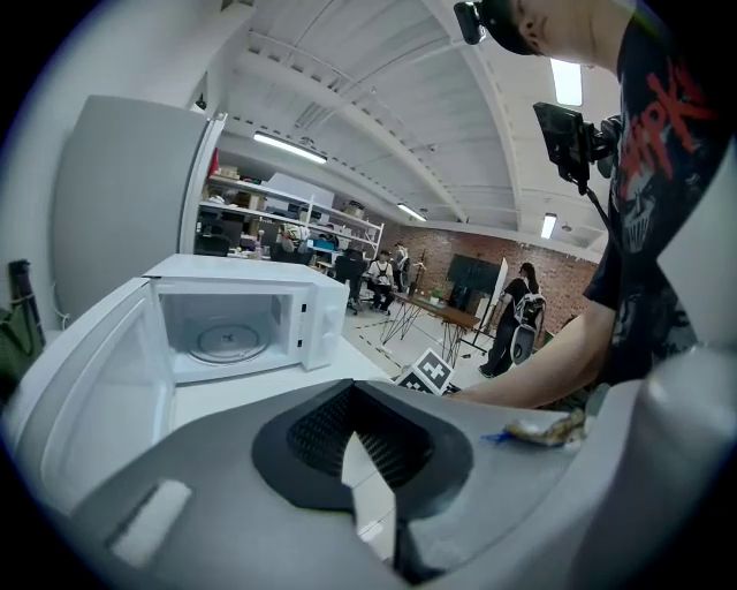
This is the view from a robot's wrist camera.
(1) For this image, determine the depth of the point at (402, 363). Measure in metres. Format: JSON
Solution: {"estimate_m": 1.95}
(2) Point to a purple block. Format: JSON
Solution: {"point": null}
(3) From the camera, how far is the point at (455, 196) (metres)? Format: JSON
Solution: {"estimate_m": 3.37}
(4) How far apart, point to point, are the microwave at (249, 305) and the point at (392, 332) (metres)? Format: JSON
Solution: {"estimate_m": 2.42}
